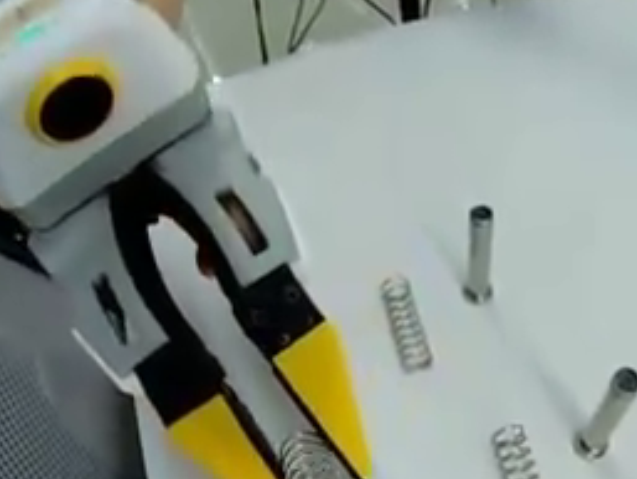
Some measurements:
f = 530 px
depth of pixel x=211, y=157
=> 0.170 metres
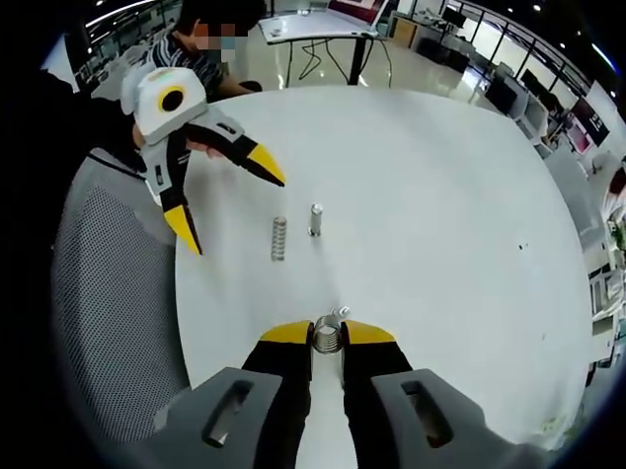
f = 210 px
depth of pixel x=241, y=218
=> 0.266 metres
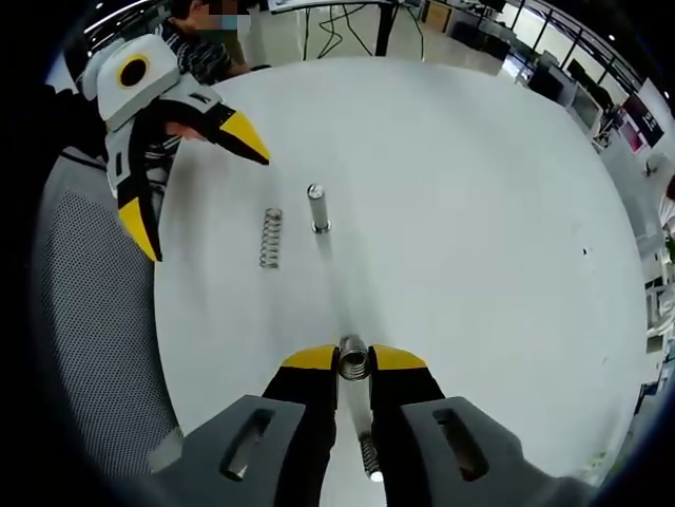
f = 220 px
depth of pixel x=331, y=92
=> 0.273 metres
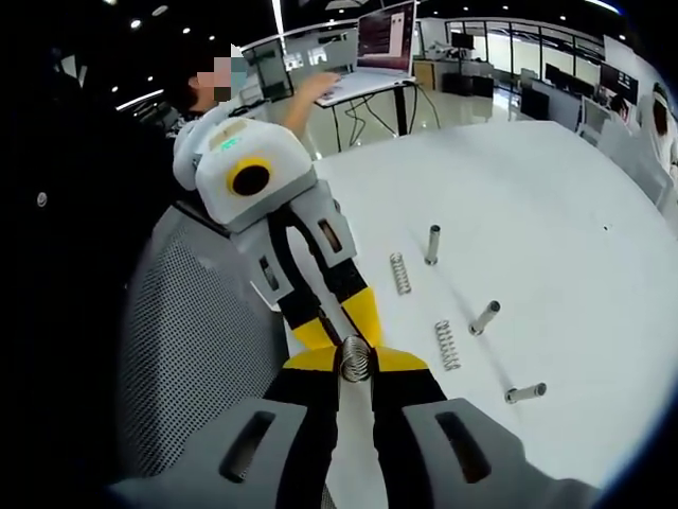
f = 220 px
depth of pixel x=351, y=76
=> 0.560 metres
